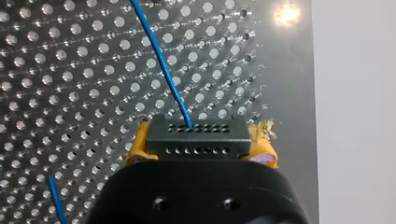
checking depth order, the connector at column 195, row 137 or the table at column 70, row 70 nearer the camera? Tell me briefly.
The connector is in front.

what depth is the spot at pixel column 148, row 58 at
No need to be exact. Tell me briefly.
Roughly 0.26 m.

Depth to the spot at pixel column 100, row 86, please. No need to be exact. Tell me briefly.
0.27 m or so.

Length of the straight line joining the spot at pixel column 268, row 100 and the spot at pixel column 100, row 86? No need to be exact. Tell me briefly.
Around 0.17 m, point to point.

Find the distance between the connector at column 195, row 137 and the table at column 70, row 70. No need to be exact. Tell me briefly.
Roughly 0.20 m.

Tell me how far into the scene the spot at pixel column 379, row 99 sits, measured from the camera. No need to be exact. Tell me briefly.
0.29 m.

